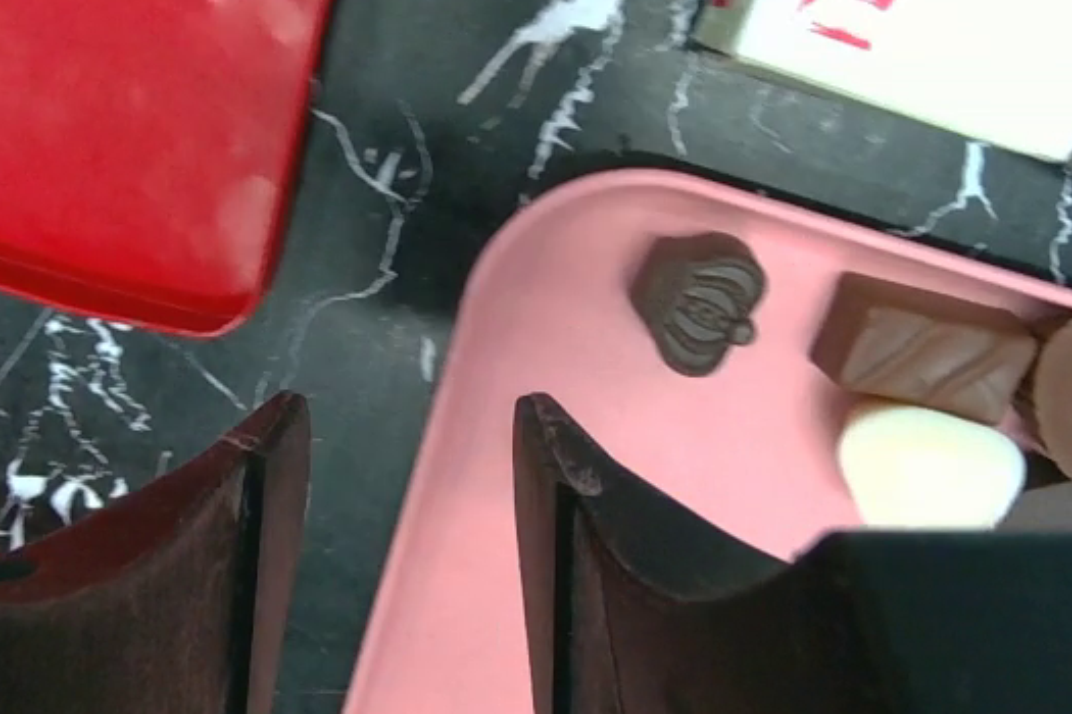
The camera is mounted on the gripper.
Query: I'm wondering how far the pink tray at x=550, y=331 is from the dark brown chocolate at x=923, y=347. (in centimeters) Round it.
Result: approximately 7 cm
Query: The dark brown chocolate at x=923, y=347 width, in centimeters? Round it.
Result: approximately 2 cm
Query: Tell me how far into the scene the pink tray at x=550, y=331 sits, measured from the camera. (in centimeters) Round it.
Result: approximately 19 cm
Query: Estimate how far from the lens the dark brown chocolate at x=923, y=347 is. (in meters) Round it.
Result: approximately 0.17 m
